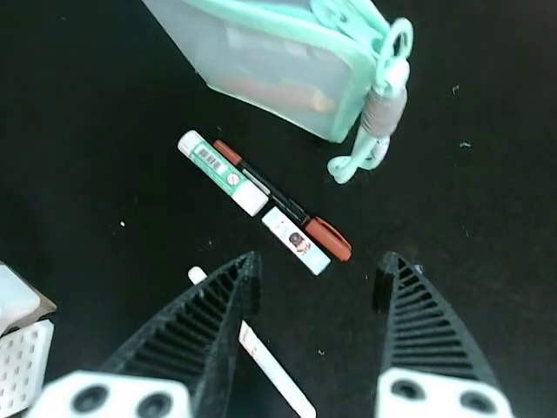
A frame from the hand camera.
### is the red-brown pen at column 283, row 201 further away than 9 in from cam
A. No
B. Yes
B

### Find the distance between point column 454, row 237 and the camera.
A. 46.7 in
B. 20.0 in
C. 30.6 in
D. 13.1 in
D

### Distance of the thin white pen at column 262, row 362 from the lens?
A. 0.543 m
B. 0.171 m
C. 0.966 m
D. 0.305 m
D

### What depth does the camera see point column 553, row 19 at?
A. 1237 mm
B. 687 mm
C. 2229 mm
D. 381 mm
D

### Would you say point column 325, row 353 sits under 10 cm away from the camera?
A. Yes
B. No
B

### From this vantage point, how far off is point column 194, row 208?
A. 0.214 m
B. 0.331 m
B

